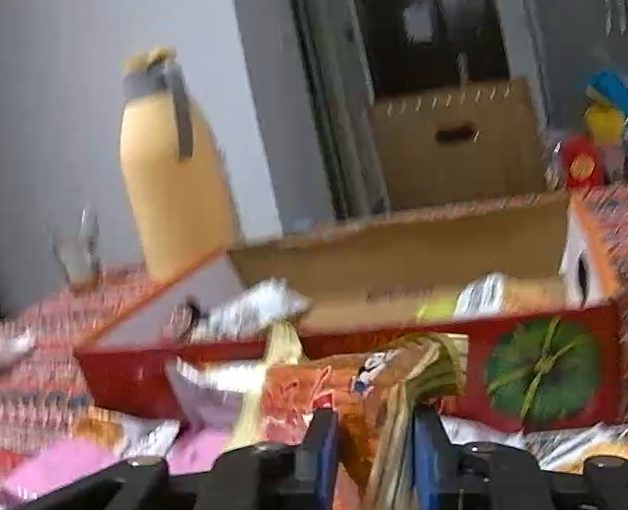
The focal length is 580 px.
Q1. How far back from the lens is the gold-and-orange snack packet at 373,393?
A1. 0.13 m.

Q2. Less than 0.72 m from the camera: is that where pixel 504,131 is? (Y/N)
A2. N.

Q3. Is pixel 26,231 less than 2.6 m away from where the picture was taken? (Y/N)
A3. N.

